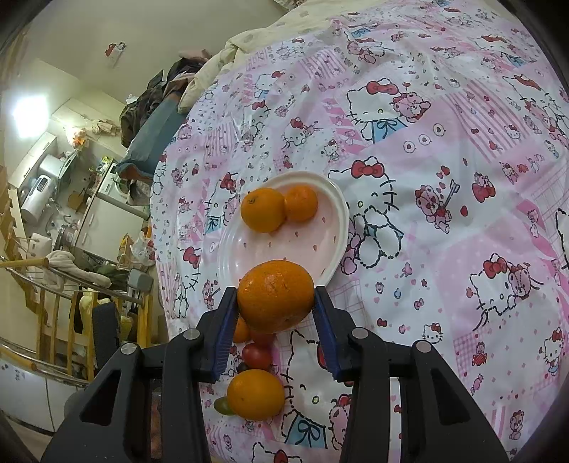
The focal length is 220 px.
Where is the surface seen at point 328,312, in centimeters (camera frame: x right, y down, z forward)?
(2.3, 3.3, 9.1)

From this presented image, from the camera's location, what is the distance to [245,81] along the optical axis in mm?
496

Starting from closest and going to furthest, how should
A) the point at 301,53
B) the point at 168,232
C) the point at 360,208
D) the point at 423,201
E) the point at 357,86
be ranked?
the point at 423,201 → the point at 360,208 → the point at 357,86 → the point at 301,53 → the point at 168,232

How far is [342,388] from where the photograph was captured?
16.3 centimetres

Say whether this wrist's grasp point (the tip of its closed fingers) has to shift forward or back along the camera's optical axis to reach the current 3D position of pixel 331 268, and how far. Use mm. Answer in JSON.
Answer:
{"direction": "forward", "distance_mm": 77}

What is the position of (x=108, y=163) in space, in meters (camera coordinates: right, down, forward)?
(-2.252, -0.990, 2.198)

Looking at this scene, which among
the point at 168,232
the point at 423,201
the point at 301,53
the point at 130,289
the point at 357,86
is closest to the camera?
the point at 423,201

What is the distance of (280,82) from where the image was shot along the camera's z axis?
0.404m

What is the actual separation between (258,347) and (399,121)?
32.6 centimetres

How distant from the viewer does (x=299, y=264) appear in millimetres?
261

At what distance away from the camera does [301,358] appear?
0.686ft

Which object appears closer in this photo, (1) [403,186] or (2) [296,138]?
(1) [403,186]

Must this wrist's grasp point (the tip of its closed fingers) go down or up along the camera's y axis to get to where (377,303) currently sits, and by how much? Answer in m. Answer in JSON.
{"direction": "down", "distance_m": 0.020}

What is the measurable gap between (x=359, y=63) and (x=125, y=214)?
2804 mm

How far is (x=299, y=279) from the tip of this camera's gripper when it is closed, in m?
0.028

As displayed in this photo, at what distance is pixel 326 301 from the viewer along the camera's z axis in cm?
10.0

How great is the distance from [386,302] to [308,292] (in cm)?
10.0

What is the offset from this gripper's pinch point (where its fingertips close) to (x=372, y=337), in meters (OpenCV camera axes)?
(0.036, 0.001, -0.058)

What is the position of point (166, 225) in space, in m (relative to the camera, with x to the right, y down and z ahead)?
(-0.276, -0.031, 0.507)

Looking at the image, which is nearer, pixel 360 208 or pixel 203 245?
pixel 360 208

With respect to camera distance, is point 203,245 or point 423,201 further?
point 203,245

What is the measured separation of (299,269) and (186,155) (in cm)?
53.6

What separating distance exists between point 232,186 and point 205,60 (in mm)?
1115

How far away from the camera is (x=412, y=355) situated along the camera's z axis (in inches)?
2.39

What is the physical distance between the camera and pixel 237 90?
20.34 inches

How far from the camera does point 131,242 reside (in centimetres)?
187.2

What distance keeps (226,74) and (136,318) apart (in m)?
1.971
